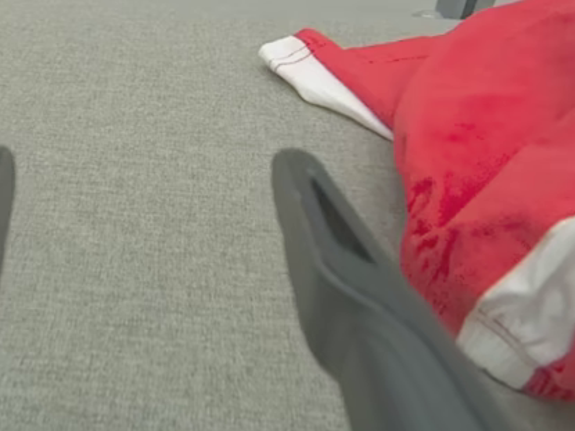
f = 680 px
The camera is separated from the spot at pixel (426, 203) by 22.8 centimetres.
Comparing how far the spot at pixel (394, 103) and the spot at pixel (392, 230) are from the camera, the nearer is the spot at pixel (392, 230).
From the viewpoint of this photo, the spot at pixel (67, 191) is 24.5 centimetres away.
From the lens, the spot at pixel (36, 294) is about 20.9 centimetres away.
